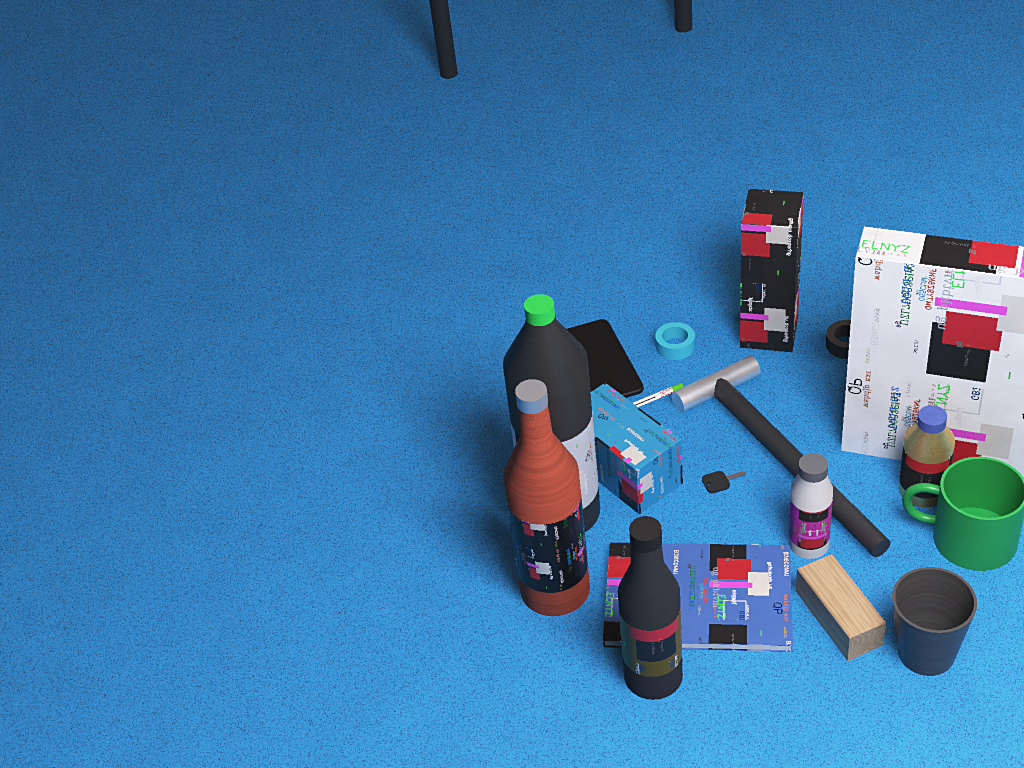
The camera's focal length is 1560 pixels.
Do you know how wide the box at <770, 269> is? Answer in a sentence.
My estimate is 0.07 m.
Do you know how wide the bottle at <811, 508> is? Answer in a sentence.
My estimate is 0.04 m.
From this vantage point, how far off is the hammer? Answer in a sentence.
It's about 1.78 m away.
